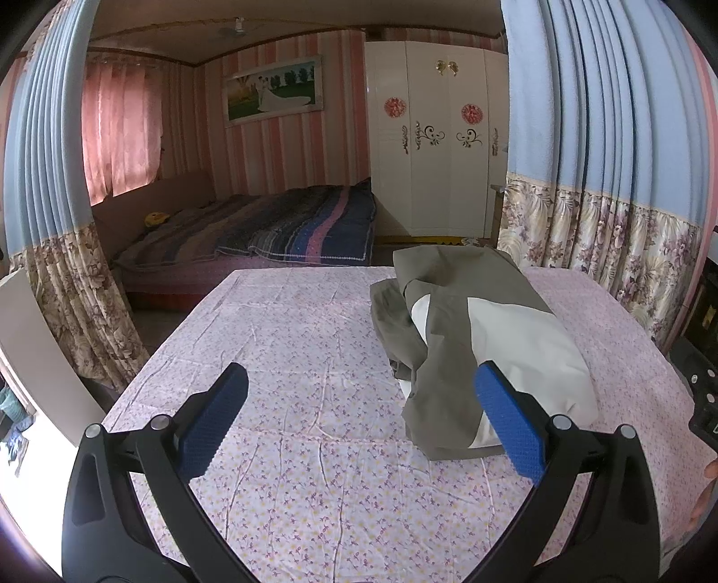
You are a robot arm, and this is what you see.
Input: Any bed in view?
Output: Yep.
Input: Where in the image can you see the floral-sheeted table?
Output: (292,359)
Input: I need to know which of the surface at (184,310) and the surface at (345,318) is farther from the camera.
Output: The surface at (184,310).
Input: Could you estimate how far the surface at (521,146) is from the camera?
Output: Around 55.5 cm.
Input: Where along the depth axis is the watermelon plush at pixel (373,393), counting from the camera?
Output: I don't see the watermelon plush anywhere in the frame.
